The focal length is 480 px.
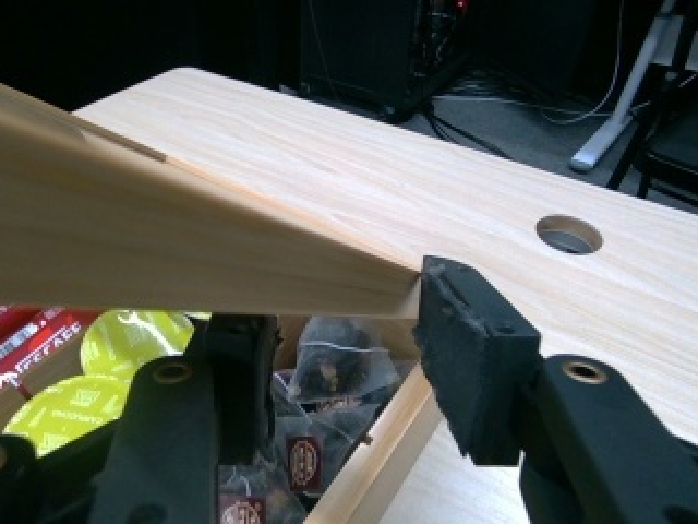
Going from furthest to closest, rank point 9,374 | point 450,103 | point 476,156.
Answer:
1. point 450,103
2. point 476,156
3. point 9,374

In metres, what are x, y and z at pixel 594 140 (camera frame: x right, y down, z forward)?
(0.871, -0.432, 1.766)

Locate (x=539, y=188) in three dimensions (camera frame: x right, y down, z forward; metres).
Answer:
(0.173, -0.067, 0.448)

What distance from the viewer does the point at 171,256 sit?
5.3 cm

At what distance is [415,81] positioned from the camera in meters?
1.81

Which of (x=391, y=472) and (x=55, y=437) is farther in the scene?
(x=391, y=472)

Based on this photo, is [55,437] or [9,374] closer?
[55,437]

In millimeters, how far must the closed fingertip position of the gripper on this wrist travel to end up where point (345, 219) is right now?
296

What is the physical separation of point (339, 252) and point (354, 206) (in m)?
0.35

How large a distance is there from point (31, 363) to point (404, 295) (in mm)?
195

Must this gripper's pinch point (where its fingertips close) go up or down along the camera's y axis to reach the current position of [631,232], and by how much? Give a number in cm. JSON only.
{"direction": "up", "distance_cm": 3.0}

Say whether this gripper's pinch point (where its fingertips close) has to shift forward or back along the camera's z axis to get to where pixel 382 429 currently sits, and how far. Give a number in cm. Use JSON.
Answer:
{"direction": "forward", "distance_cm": 7.4}

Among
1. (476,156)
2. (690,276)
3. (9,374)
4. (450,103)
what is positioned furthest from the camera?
(450,103)

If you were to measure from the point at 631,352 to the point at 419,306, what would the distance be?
0.895 ft

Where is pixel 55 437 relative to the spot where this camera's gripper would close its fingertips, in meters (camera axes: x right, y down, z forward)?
(-0.110, 0.061, 0.058)

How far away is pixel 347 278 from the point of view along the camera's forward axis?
0.269 feet

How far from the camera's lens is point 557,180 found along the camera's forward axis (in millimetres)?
462

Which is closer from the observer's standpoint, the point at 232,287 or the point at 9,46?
the point at 232,287

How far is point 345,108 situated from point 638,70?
1.01 metres

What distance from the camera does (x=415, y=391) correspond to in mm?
200

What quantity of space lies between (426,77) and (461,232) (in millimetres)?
1667

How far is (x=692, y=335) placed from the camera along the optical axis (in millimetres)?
328

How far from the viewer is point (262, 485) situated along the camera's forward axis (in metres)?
0.18

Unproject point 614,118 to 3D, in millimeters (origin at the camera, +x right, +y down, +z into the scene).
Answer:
(986, -535, 1856)

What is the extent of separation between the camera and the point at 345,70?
171.4cm

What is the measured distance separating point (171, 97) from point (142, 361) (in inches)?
18.40

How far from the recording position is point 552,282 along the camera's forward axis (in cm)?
36.0
